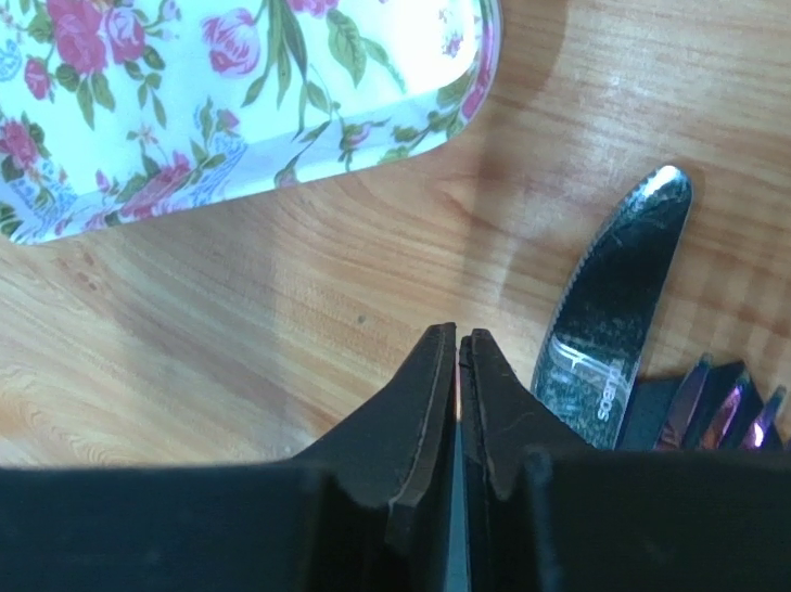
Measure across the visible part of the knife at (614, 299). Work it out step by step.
True size ≈ 1.9 cm
Edge pixels: (567, 285), (655, 312)
Size in pixels = √((655 - 567)² + (312 - 285)²) = 92 px
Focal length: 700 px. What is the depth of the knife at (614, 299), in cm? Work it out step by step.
Depth = focal length · true size / size in pixels = 700 · 1.9 / 92 = 14.5 cm
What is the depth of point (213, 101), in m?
0.182
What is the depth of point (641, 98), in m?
0.129
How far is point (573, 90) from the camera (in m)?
0.135
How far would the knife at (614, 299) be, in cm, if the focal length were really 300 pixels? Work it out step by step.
Depth = focal length · true size / size in pixels = 300 · 1.9 / 92 = 6.2 cm
